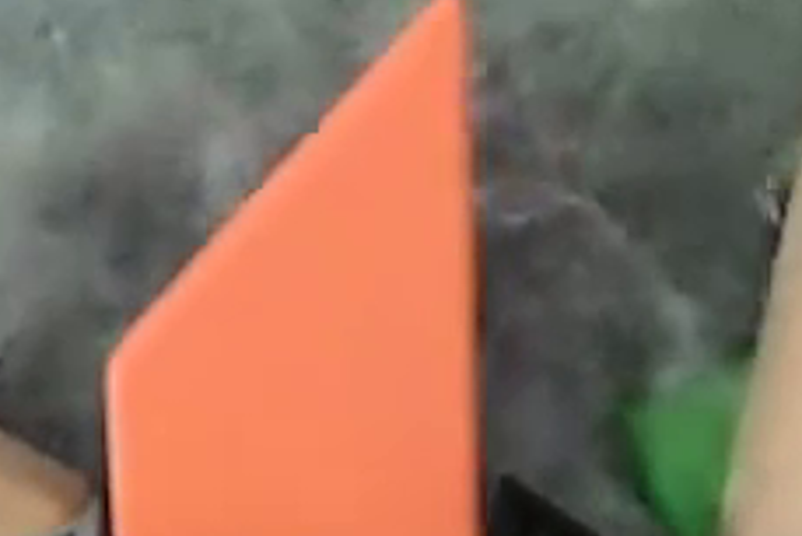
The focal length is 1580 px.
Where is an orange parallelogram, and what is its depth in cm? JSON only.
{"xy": [292, 394], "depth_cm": 11.4}
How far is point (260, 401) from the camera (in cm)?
11.4
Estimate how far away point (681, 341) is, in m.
0.13
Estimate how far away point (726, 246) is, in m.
0.12
